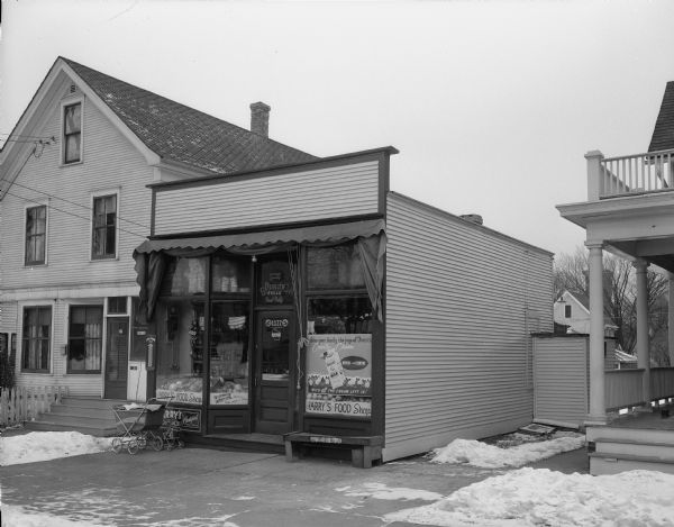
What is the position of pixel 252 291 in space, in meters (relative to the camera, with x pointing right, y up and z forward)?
(-1.63, -0.54, 13.77)

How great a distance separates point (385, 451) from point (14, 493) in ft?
18.2

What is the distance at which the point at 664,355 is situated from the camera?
51750 millimetres

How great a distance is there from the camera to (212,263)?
13.9 m

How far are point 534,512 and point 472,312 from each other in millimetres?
7698

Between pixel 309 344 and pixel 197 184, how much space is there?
4.19 metres

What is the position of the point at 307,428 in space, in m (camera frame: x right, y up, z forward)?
(-0.51, -2.81, 12.23)

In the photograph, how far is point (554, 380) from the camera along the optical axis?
17672 millimetres

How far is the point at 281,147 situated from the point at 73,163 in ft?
26.0

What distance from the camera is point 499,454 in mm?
12164

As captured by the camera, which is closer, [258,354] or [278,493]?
[278,493]

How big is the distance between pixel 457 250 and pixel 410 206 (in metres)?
2.29

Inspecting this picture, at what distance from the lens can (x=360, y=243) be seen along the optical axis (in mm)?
11844

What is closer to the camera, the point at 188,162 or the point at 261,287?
the point at 261,287

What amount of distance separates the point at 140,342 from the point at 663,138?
1338cm

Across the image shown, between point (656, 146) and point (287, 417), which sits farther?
point (656, 146)

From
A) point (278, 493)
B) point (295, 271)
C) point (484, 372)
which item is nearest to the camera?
point (278, 493)

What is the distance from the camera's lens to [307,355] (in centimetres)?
1246

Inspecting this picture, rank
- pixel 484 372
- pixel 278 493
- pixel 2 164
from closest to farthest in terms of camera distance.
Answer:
1. pixel 278 493
2. pixel 484 372
3. pixel 2 164

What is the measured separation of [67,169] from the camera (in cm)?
2005

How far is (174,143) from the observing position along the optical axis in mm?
19312

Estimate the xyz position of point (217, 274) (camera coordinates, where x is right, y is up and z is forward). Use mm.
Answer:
(-2329, -219, 13969)

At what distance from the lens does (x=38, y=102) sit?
67.6ft
